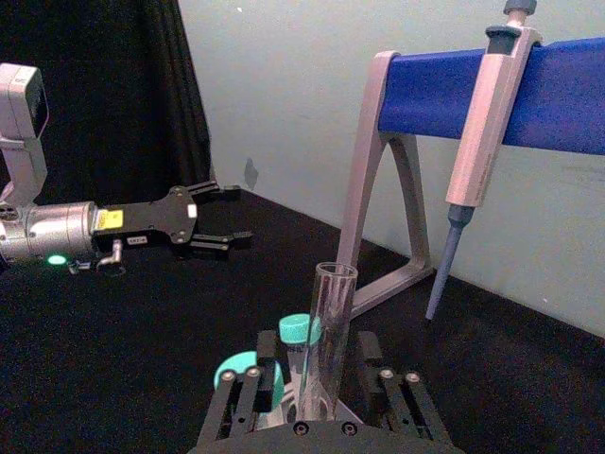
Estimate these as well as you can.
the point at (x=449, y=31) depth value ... 16 in
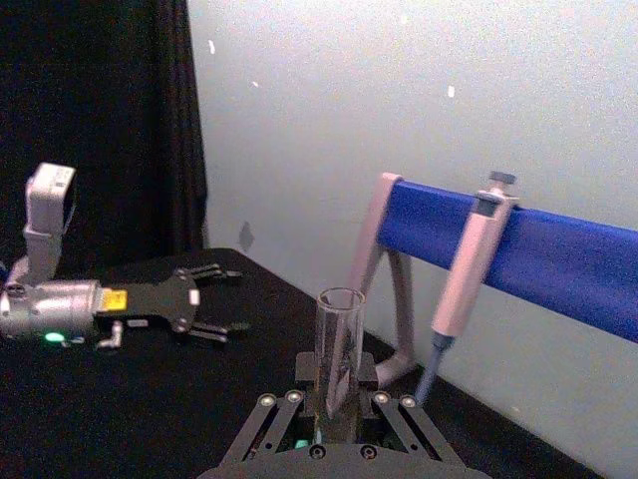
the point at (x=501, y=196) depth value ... 12 in
